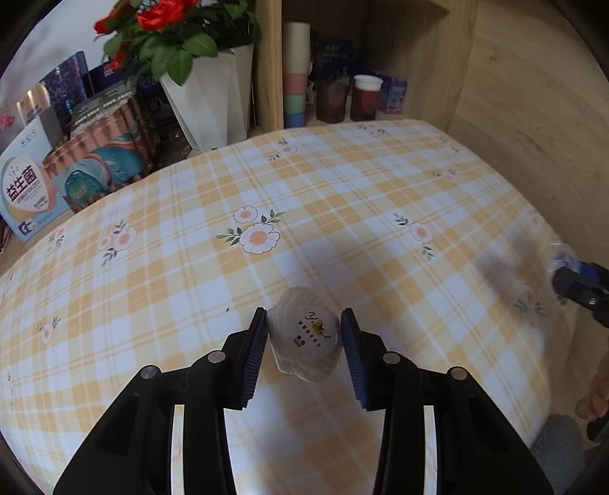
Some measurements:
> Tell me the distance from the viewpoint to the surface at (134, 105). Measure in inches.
10.6
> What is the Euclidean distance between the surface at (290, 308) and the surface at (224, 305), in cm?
9.0
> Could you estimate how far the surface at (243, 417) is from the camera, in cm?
13.3
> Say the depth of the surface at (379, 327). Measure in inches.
7.0
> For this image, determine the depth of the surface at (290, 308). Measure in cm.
12.0
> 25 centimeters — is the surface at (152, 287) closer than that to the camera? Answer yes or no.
yes
